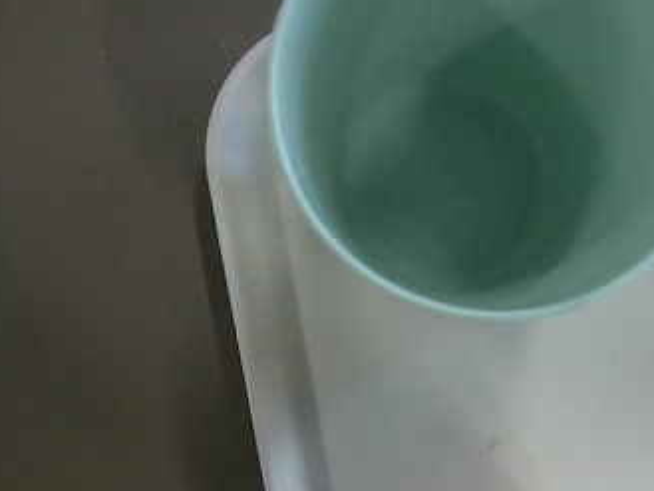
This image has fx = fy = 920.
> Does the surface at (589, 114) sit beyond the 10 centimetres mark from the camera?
yep
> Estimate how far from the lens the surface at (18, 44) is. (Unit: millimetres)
245
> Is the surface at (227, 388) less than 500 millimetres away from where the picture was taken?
yep
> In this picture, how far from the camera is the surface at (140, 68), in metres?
0.244
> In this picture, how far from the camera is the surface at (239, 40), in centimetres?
24.4
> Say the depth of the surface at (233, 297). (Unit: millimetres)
233
